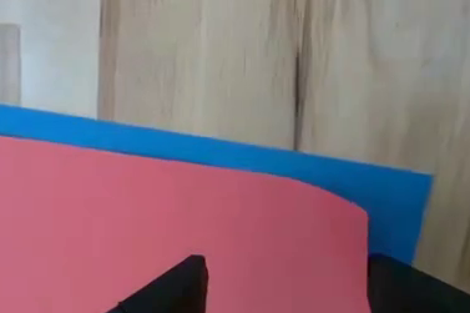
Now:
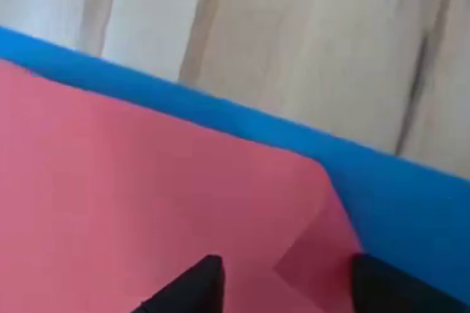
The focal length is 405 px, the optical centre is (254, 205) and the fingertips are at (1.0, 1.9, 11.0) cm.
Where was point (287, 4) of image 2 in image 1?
[178, 40]
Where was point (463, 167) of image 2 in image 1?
[349, 152]
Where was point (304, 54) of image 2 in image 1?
[202, 80]
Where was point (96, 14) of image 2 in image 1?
[7, 70]
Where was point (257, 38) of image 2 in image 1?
[159, 71]
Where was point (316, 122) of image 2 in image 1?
[225, 136]
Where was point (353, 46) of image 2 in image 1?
[241, 69]
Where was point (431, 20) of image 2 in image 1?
[299, 39]
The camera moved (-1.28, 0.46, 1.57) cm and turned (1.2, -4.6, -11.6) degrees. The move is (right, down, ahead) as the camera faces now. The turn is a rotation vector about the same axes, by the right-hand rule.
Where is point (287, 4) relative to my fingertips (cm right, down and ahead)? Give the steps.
In image 1: (178, 40)
Lens distortion: small
Corrected for the turn = (178, 40) rotated by (-1.2, 4.6, 11.6) degrees = (245, 43)
Shift in x = 245 − 287 = -42 px
Pixels from centre = 245 − 254 = -9 px
Depth = (focal length × move right − pixels from centre × move ahead) / shift = (405 × (-1.28) − (-9) × 1.57) / (-42) = (-518.4 − (-14.13)) / (-42) = -504.27 / (-42) = 12.0 cm
Right of the camera = (x − centre x) × depth / focal length = (287 − 254) × 12.0 / 405 = 1.0 cm
Down from the camera = (y − centre y) × depth / focal length = (4 − 205) × 12.0 / 405 = -6.0 cm
From the fingertips = (right, down, depth) − fingertips = (1.0, -6.0, 12.0) − (1.0, 1.9, 11.0) = (0.0, -7.9, 1.0) cm
If I closed now, would that point be between the fingertips? no
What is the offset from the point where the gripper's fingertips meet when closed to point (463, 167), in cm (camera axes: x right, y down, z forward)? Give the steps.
In image 1: (349, 152)
Lens distortion: small
Corrected for the turn = (349, 152) rotated by (-1.2, 4.6, 11.6) degrees = (392, 183)
Shift in x = 392 − 463 = -71 px
Pixels from centre = 392 − 254 = 138 px
Depth = (focal length × move right − pixels from centre × move ahead) / shift = (405 × (-1.28) − 138 × 1.57) / (-71) = (-518.4 − 216.66) / (-71) = -735.06 / (-71) = 10.4 cm
Right of the camera = (x − centre x) × depth / focal length = (463 − 254) × 10.4 / 405 = 5.4 cm
Down from the camera = (y − centre y) × depth / focal length = (167 − 205) × 10.4 / 405 = -1.0 cm
From the fingertips = (right, down, depth) − fingertips = (5.4, -1.0, 10.4) − (1.0, 1.9, 11.0) = (4.4, -2.9, -0.6) cm
If I closed now, would that point be between the fingertips? no
